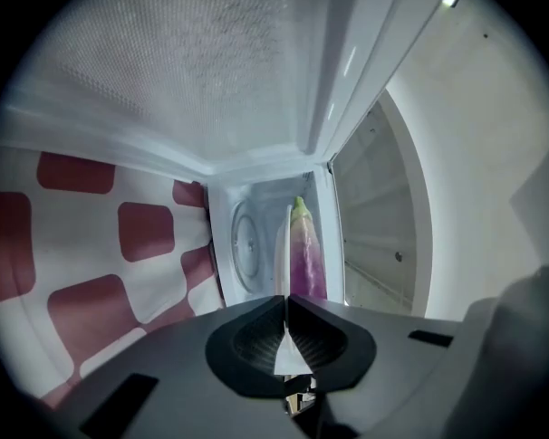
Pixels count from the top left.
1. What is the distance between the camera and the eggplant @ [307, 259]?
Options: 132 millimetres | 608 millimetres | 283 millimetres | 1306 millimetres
132 millimetres
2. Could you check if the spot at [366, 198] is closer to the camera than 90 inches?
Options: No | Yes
No
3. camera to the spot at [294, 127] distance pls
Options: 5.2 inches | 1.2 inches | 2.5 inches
5.2 inches
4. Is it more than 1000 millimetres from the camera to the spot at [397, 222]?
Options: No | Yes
Yes
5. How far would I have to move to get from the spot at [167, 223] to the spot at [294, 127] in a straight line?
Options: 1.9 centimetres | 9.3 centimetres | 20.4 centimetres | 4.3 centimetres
20.4 centimetres
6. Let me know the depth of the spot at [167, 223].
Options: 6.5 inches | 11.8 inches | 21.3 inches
6.5 inches
